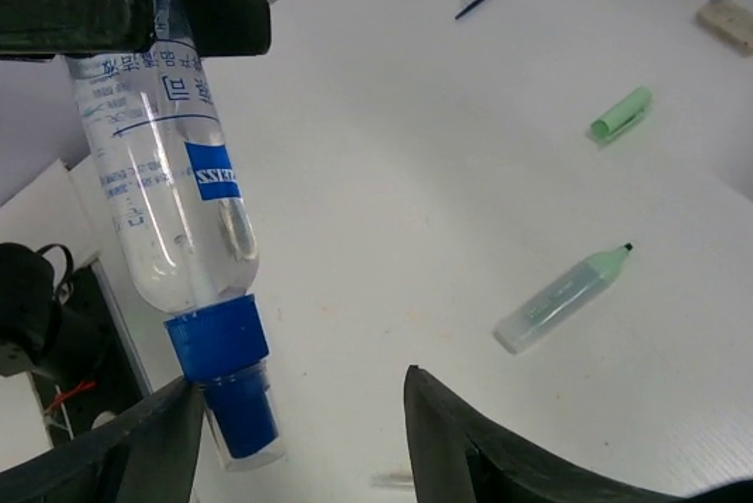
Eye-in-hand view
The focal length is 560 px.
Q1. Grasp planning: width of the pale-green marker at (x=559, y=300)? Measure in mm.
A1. 23 mm

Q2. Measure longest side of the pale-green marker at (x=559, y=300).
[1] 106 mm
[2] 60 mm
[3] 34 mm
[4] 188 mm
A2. [1]

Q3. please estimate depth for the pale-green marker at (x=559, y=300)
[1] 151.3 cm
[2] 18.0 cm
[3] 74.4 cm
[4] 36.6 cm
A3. [4]

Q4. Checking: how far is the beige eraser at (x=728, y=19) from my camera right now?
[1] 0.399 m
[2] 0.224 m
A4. [1]

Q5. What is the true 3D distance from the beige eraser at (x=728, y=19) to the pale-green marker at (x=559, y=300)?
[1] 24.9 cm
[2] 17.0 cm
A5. [1]

